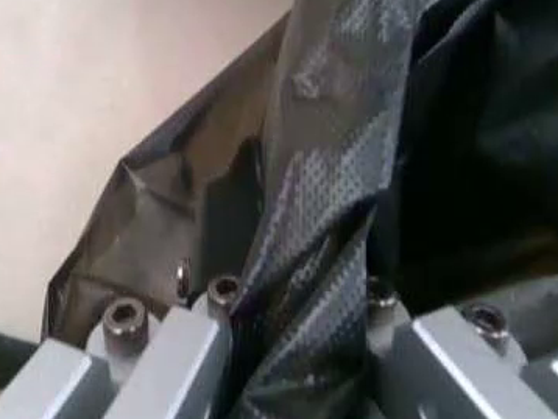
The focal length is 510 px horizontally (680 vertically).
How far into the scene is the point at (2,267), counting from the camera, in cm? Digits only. 38.4
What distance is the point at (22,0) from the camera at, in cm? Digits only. 28.0
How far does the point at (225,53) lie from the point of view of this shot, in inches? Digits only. 13.2
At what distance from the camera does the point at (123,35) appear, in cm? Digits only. 31.0
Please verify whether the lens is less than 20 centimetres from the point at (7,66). no
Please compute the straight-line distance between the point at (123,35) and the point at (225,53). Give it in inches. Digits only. 2.7
